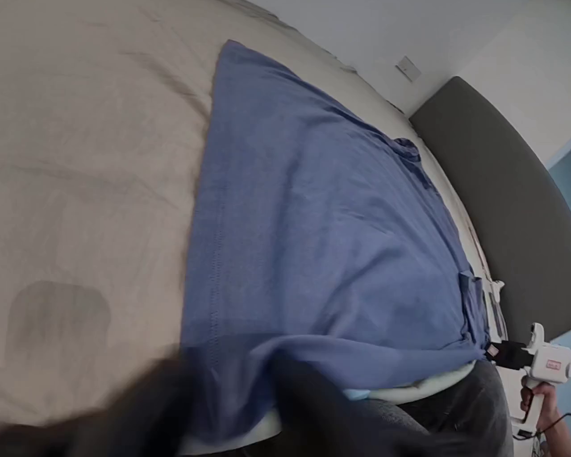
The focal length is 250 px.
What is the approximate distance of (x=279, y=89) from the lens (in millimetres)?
332

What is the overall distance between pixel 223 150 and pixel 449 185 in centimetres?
127.9

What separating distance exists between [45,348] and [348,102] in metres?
0.66

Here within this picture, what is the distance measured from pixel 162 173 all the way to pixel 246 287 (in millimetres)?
89

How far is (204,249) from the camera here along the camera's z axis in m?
0.14

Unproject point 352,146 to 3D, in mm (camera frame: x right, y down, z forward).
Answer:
(104, -124, 371)

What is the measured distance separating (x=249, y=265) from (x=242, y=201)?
0.159 ft

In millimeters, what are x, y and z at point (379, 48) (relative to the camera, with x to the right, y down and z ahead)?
(577, -1012, 1170)

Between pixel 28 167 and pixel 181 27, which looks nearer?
pixel 28 167

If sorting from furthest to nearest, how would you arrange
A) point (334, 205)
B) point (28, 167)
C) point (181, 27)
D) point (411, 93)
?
point (411, 93) > point (181, 27) > point (334, 205) > point (28, 167)

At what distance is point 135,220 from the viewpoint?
121mm

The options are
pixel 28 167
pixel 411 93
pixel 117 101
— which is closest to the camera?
pixel 28 167

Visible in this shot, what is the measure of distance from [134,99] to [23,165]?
0.339 feet

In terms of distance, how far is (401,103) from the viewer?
58.17 inches

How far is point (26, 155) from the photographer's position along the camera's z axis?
9.1 cm

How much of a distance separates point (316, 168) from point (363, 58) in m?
1.39

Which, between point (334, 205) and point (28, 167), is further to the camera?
point (334, 205)

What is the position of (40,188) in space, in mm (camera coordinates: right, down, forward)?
(-129, -25, 91)

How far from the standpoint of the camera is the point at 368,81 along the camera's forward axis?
4.418 feet

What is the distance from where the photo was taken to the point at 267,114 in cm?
26.4

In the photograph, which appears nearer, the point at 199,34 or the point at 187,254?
the point at 187,254

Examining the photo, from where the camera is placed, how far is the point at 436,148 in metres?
1.30

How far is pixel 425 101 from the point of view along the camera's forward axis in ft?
4.64
